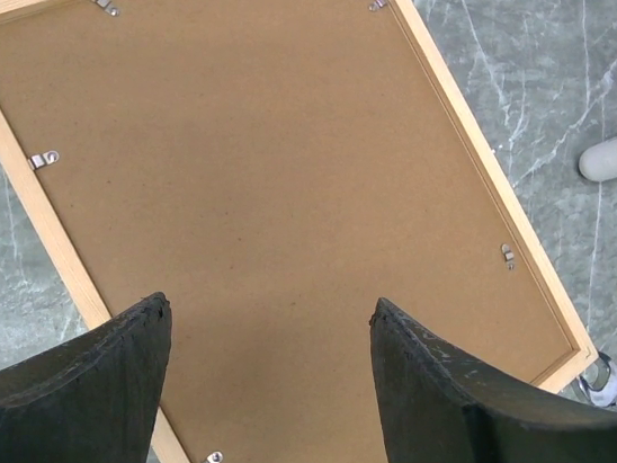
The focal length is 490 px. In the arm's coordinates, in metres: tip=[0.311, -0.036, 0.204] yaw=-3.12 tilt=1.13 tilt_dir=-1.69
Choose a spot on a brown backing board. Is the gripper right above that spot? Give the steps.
Brown backing board: at (265, 201)
Where the gripper would land: (197, 332)
Error right in the picture ~ 0.042 m
Error up in the picture ~ 0.093 m
Picture right, in the arm's axes = (cos(yaw), sin(yaw)) = (cos(-3.12), sin(-3.12)) = (-1.000, -0.022)
Picture up, in the arm's axes = (-sin(yaw), cos(yaw)) = (0.022, -1.000)
Move = error right * picture right + error up * picture up = 0.042 * (-1.000, -0.022) + 0.093 * (0.022, -1.000) = (-0.040, -0.094) m
Goal = tip + move = (0.311, -0.036) + (-0.040, -0.094) = (0.271, -0.130) m
Length of the move = sqrt((-0.040)**2 + (-0.094)**2) = 0.102 m
Lined up (within 0.02 m)? 0.102 >= 0.02, so no
